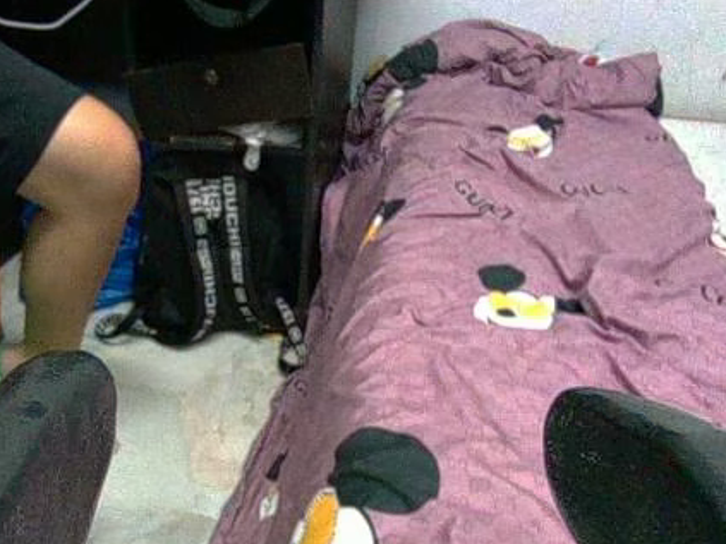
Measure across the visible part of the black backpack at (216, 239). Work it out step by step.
Real span ≈ 34.9 cm
Edge pixels: (201, 338), (230, 155)
Span in the image = √((230 − 201)² + (338 − 155)²) = 185 px
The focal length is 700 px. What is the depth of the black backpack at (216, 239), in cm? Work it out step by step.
Depth = focal length × real span ÷ span in the image = 700 × 34.9 ÷ 185 = 132.1 cm
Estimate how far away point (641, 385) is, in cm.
65.2
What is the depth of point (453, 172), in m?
1.01
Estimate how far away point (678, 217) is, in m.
0.92
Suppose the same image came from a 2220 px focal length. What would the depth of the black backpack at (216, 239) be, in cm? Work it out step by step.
Depth = focal length × real span ÷ span in the image = 2220 × 34.9 ÷ 185 = 418.8 cm
